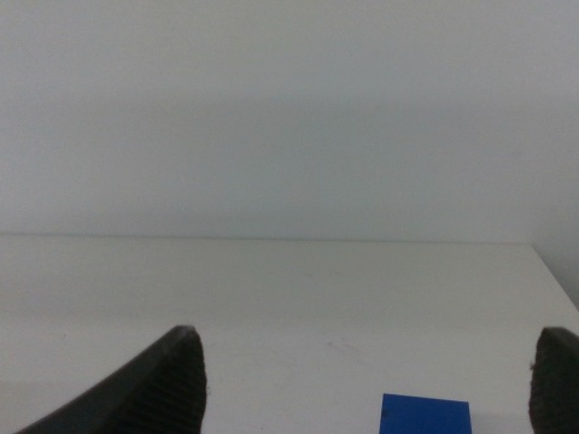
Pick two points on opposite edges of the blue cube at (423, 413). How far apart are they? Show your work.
True span ≈ 5.2 cm
Endpoints: (381, 413), (469, 413)
Span in pixels = 469 - 381 = 88 px
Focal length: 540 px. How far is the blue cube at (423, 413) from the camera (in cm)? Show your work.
Distance = focal length * true span / span in pixels = 540 * 5.2 / 88 = 31.9 cm
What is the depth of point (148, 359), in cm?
9.7
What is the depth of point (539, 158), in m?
0.62
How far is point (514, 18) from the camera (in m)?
0.57
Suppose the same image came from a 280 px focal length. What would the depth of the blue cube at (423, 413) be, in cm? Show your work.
Distance = focal length * true span / span in pixels = 280 * 5.2 / 88 = 16.5 cm
